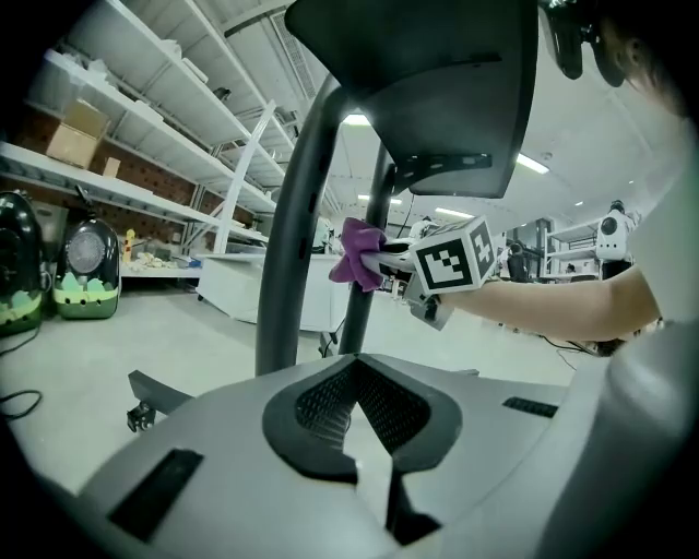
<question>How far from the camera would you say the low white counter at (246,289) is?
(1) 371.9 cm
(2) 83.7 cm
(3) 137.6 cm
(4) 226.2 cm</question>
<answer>2</answer>
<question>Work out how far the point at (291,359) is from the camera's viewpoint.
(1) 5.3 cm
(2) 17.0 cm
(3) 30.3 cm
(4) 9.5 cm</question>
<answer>2</answer>
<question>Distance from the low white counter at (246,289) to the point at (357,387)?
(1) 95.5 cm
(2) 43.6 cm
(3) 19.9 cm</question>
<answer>1</answer>
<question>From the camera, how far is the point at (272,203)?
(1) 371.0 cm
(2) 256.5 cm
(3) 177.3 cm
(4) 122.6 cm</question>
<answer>3</answer>
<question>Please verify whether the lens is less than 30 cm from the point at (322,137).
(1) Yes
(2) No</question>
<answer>1</answer>
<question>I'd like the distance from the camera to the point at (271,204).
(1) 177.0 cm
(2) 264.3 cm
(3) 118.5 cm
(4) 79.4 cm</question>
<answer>1</answer>
